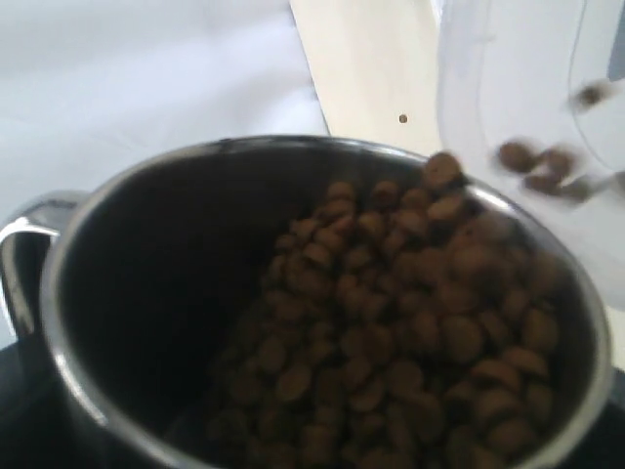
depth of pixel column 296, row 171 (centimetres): 12.0
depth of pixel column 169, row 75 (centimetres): 54.2
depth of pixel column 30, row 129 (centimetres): 49.4
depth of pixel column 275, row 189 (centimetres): 12.1
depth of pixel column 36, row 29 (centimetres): 50.2
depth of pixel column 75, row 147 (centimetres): 50.6
